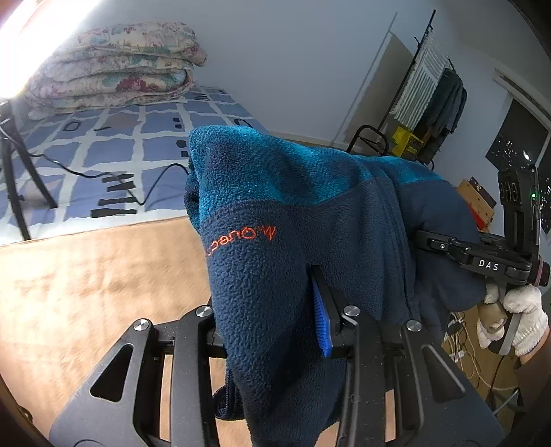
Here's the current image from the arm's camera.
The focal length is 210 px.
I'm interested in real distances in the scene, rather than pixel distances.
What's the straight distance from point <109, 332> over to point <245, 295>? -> About 192 mm, straight-line.
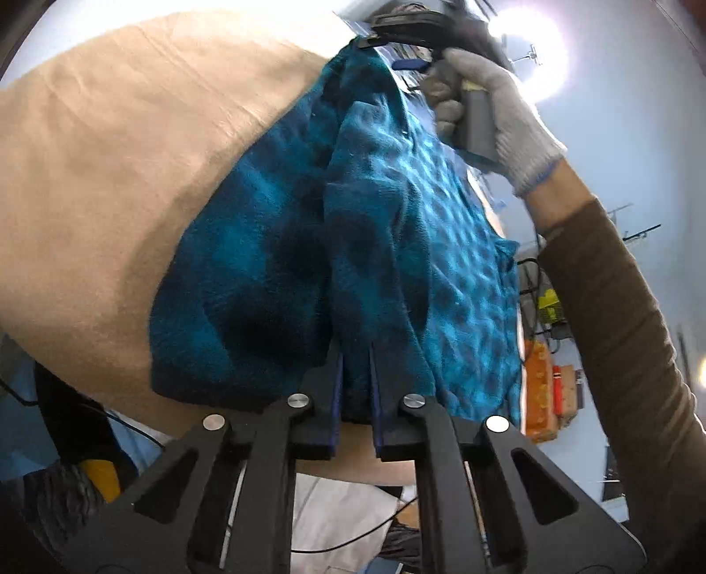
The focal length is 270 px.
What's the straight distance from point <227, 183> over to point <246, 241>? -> About 34 mm, straight-line.
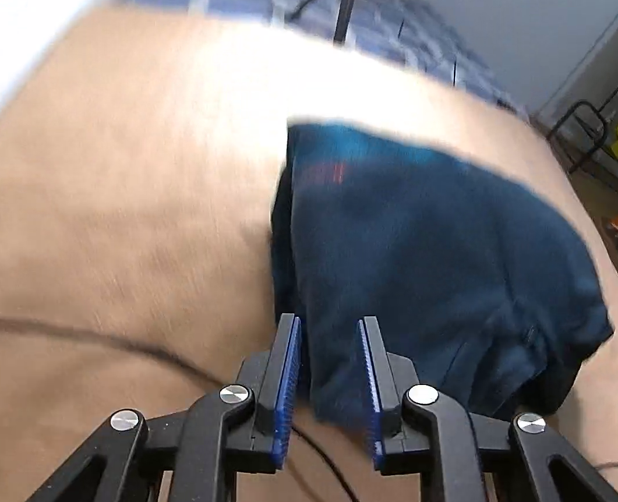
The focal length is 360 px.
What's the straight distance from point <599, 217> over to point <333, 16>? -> About 1988 mm, straight-line.
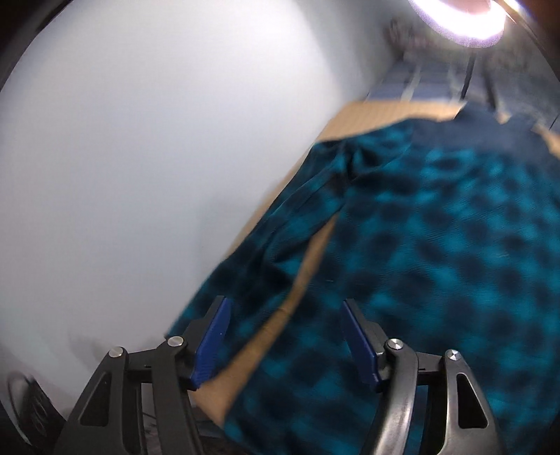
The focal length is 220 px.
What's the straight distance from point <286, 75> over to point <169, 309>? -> About 463 mm, straight-line.
